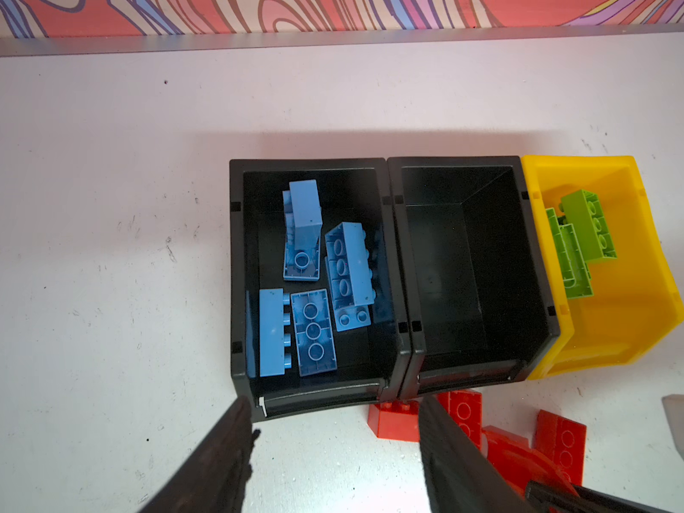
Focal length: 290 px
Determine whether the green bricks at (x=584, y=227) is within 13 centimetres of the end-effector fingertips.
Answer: No.
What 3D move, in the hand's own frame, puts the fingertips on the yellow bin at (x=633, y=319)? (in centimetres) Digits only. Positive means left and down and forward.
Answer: -29, 9, 15
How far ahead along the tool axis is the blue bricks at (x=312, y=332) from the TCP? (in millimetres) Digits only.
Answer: 130
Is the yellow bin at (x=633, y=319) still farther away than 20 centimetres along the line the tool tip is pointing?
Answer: No.
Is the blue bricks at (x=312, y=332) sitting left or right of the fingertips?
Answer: left
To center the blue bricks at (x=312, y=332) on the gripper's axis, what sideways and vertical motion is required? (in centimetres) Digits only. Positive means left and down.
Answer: 2, 8
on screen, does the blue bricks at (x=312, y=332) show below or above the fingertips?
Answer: Above.
